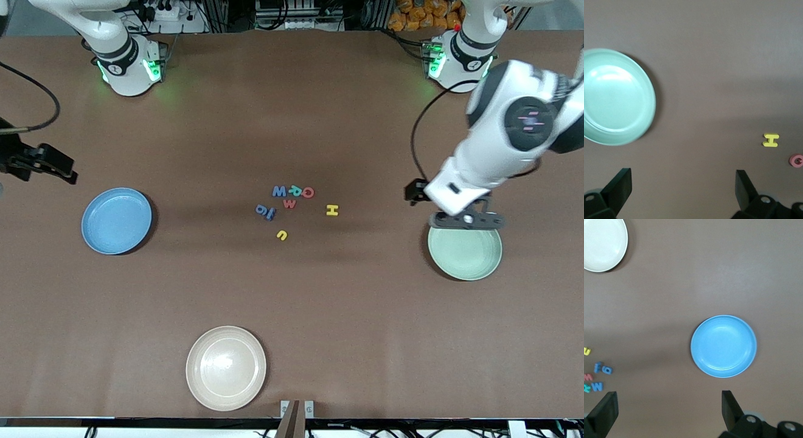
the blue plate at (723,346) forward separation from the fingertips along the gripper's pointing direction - 15.5in.
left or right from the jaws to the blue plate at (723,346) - Right.
